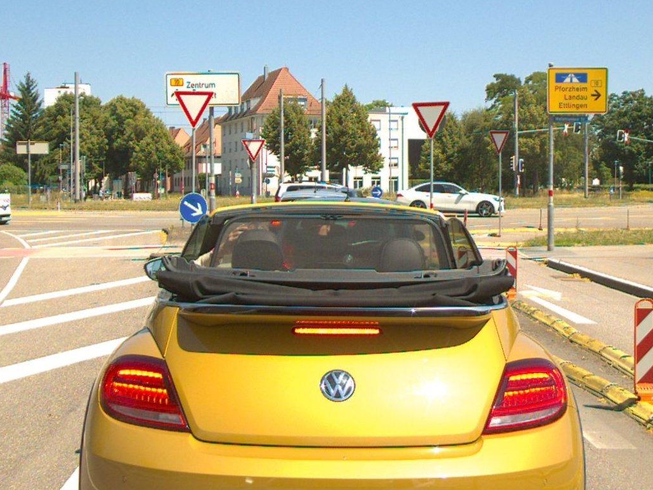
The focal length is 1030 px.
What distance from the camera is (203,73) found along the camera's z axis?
82.8ft

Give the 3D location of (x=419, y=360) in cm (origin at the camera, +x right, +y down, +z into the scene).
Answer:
(30, 36, 338)

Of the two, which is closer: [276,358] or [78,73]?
[276,358]

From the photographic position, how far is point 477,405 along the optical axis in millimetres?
3298

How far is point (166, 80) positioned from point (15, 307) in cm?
1215

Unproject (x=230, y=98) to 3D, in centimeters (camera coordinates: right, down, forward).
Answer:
(-239, -345, 2538)

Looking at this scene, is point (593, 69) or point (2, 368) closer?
point (2, 368)

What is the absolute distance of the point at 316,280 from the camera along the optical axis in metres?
3.82

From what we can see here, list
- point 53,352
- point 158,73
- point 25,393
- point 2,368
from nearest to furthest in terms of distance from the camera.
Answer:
1. point 25,393
2. point 2,368
3. point 53,352
4. point 158,73

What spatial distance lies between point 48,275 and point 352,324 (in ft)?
53.5

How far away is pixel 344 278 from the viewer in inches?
149

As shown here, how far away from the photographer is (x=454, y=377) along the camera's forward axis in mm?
3362

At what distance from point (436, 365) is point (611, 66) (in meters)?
23.5

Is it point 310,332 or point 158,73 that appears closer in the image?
point 310,332

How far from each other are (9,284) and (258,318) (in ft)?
49.8

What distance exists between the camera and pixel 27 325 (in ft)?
39.2

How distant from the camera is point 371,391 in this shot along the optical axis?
319cm

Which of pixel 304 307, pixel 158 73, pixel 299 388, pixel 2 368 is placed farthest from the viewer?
pixel 158 73

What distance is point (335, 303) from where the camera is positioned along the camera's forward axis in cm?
360

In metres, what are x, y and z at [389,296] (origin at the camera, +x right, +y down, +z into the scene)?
(0.22, 0.17, 3.64)

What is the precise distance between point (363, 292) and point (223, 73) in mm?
22190

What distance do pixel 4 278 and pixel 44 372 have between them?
1080cm

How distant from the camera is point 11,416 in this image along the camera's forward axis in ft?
22.8
